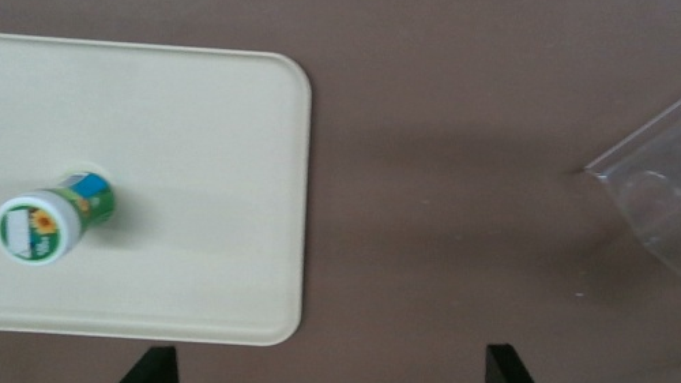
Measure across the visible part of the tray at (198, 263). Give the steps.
True size ~ 27.1 cm
Edges: (103, 336), (120, 44)
Size in pixels = sqrt((120 - 103)**2 + (336 - 44)**2) = 292 px
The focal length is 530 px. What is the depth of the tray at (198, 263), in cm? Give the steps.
Distance = focal length * true size / size in pixels = 530 * 27.1 / 292 = 49.2 cm
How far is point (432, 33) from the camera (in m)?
0.43
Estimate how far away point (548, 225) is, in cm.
47.7
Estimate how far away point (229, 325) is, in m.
0.49
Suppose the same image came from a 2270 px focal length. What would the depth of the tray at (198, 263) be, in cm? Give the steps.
Distance = focal length * true size / size in pixels = 2270 * 27.1 / 292 = 210.7 cm
